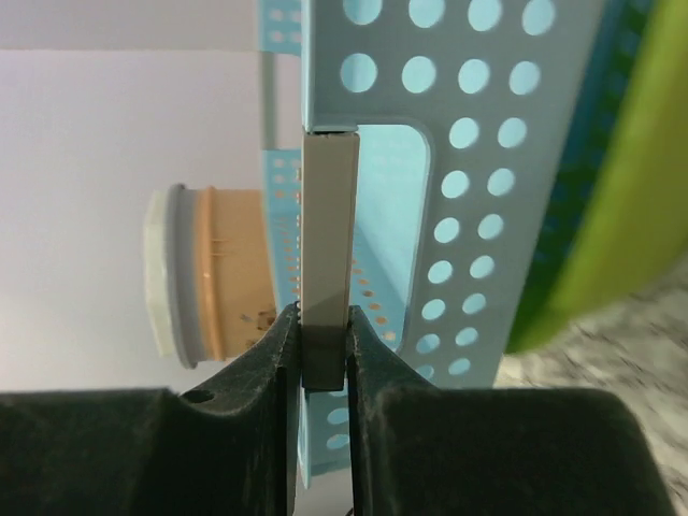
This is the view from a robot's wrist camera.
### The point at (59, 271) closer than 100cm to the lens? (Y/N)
Y.

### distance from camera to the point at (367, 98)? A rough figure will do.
11cm.

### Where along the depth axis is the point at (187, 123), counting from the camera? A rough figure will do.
76cm.

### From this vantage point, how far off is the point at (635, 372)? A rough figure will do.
21cm.

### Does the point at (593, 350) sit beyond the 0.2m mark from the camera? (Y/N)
Y.

